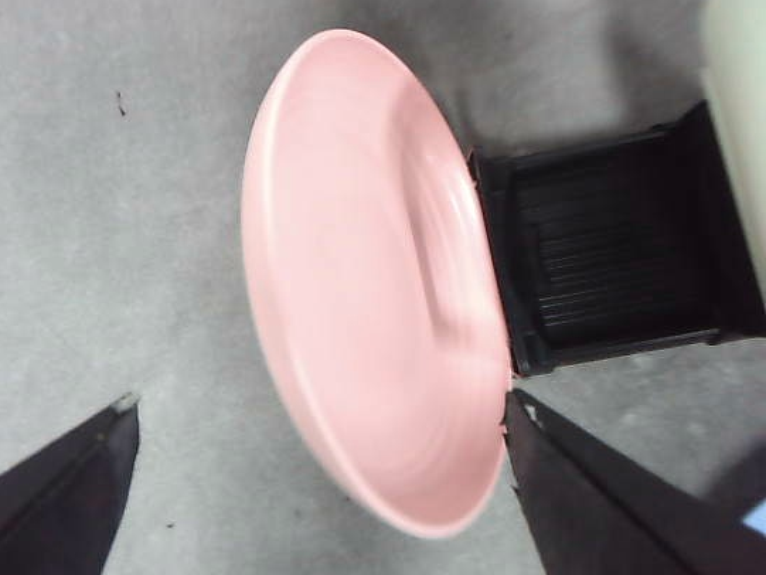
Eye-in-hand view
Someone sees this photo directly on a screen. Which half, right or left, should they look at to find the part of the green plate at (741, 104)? right
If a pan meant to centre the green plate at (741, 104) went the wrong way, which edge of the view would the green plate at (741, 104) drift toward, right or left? right
